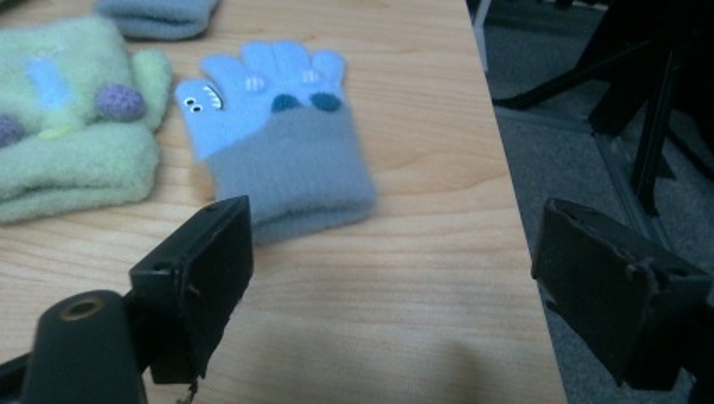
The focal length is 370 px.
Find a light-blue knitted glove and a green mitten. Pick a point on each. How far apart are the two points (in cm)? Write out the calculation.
Light-blue knitted glove: pixel (266, 115), depth ~ 16.3 cm
Green mitten: pixel (83, 93), depth ~ 14.5 cm
Gap across the image ~ 6.9 cm
Depth gap = 16.3 - 14.5 = 1.8 cm
Straight-line distance = sqrt(gap across the image**2 + depth gap**2) = sqrt(6.9**2 + 1.8**2) = 7.1 cm
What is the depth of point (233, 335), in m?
0.11
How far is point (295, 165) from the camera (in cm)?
13.5
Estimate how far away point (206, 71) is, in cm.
19.0
